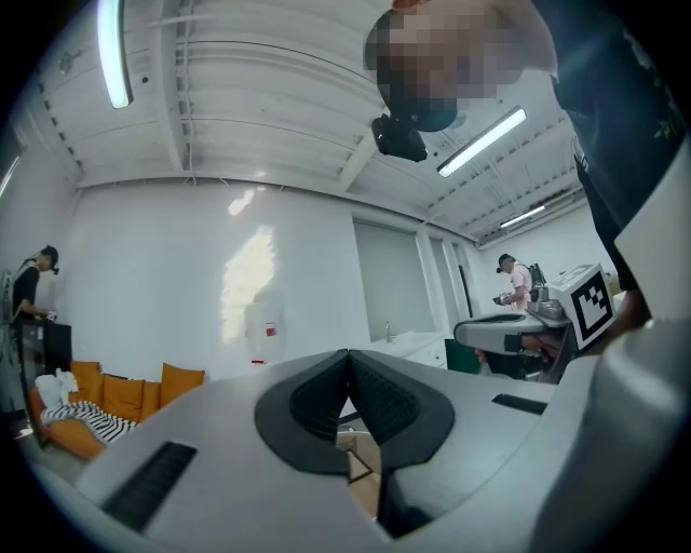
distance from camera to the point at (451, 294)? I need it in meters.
Around 3.385 meters
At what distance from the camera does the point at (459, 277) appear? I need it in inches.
Around 135.1 inches
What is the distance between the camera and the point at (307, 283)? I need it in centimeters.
Around 170.9 centimeters
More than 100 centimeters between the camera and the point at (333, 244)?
Yes
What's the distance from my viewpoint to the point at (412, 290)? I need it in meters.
Around 2.735 meters
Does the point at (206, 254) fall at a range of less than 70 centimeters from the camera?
No
